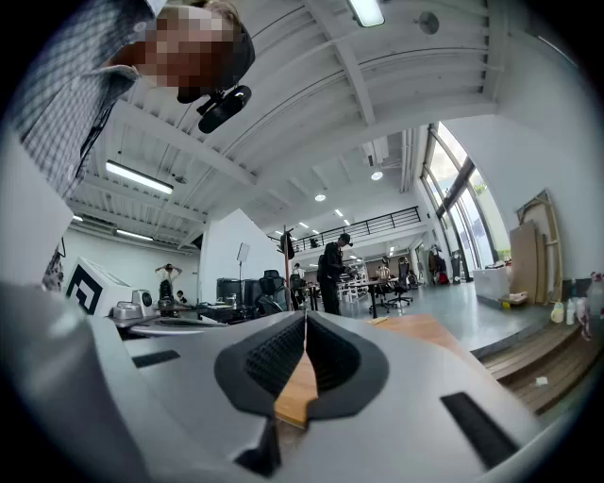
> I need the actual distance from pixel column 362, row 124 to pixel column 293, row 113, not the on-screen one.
32.9 inches or so.
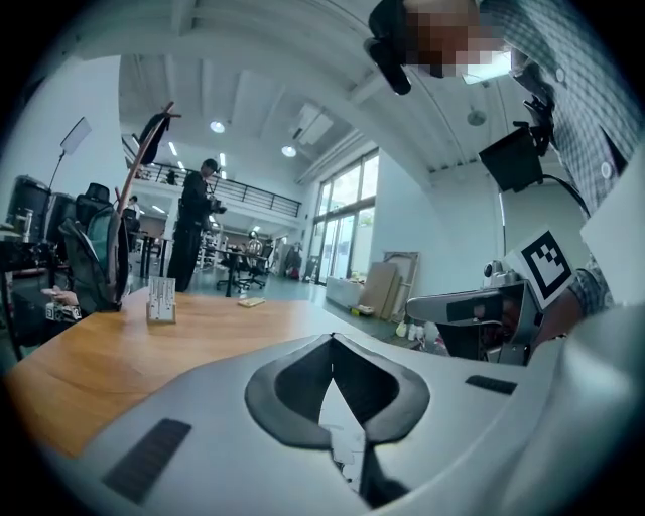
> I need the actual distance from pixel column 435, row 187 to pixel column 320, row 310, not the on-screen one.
112.3 inches or so.
